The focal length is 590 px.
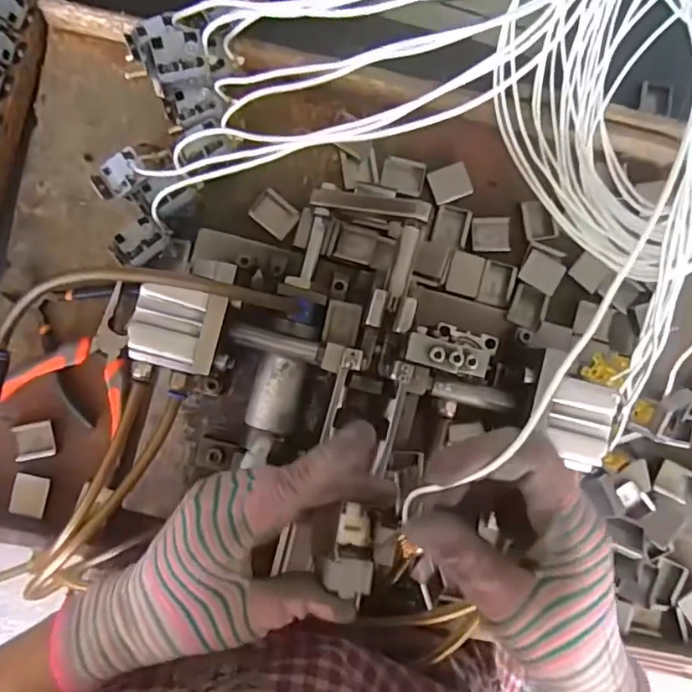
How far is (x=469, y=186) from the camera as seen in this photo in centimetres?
45.9

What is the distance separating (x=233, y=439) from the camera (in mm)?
436

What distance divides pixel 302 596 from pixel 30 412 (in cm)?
29.4

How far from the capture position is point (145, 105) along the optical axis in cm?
46.1

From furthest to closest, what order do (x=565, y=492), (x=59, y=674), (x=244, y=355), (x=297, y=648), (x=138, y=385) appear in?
(x=244, y=355) → (x=138, y=385) → (x=297, y=648) → (x=59, y=674) → (x=565, y=492)

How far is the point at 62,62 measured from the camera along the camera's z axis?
45.1 cm

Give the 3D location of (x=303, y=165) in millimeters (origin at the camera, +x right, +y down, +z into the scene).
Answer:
(-33, -142, 459)

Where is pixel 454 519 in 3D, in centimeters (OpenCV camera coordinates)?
(5.0, 7.9, 26.8)

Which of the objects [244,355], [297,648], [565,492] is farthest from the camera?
[244,355]

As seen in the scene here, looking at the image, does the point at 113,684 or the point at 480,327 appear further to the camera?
the point at 480,327

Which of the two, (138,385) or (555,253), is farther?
(555,253)

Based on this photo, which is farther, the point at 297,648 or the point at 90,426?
the point at 90,426

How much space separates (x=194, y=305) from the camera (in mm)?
370

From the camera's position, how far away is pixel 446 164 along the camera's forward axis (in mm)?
470

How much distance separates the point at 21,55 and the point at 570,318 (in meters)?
0.460

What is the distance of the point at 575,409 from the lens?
1.240 ft

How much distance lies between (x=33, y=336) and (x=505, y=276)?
373 mm

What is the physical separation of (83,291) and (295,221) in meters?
0.171

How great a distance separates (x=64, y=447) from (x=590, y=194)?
0.438m

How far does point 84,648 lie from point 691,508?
439mm

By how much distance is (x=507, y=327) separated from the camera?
455mm

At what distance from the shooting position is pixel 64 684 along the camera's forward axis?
0.287 metres

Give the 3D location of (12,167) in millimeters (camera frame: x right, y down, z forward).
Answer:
(-258, -137, 451)
